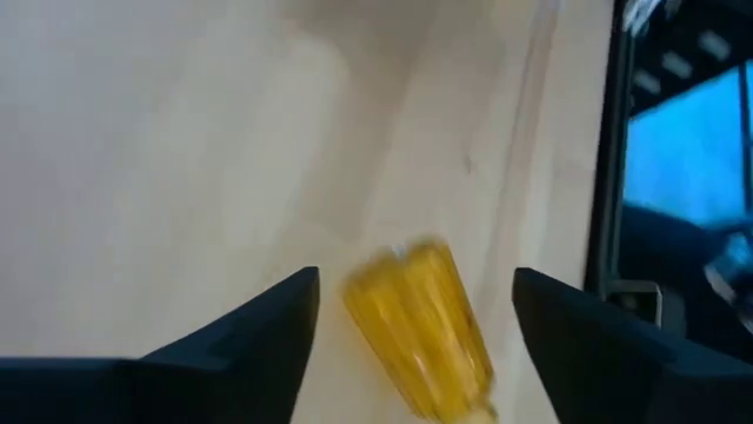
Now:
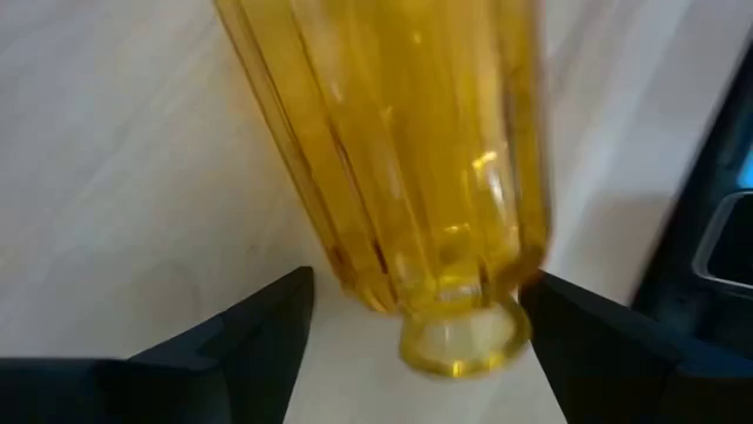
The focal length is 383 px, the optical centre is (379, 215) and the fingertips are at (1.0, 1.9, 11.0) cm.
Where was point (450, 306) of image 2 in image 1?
[457, 413]
